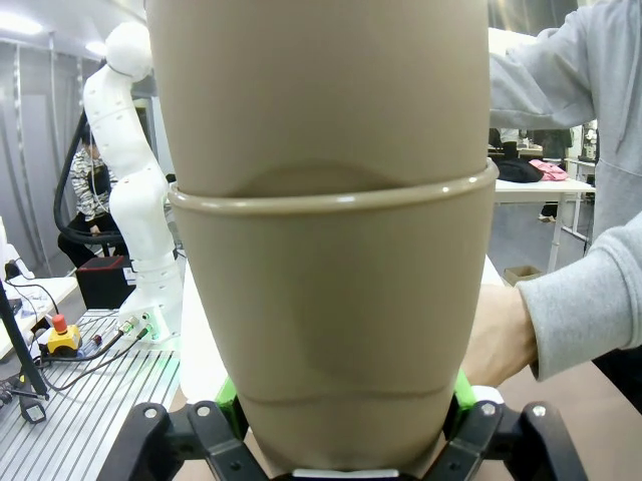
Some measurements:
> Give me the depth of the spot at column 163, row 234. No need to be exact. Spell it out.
seven hundred forty-eight millimetres
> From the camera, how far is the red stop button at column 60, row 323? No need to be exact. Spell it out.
seven hundred fifteen millimetres
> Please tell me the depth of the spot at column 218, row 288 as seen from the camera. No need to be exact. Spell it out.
seventy-one millimetres
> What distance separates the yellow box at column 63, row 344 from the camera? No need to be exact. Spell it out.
seven hundred twelve millimetres
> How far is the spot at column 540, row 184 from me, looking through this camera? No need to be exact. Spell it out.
one thousand seven hundred forty-eight millimetres
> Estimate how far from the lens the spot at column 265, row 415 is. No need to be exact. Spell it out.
eighty-five millimetres
